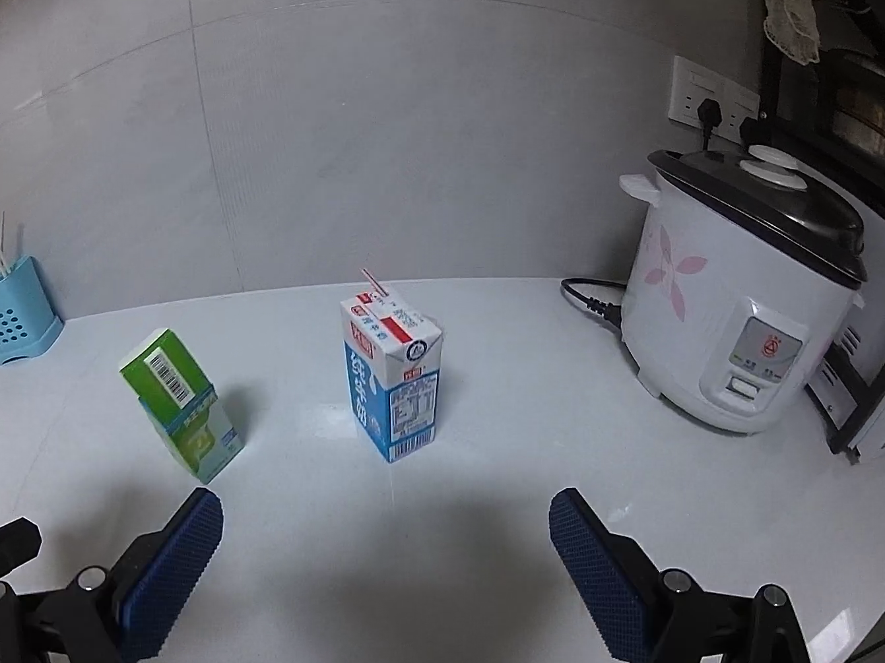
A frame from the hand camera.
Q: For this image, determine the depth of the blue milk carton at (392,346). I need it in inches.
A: 9.1 in
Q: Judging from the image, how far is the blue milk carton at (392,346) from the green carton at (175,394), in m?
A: 0.145 m
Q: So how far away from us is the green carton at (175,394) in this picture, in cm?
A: 24.2 cm
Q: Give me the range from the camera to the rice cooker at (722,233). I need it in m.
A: 0.202 m
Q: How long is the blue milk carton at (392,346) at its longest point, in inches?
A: 4.7 in
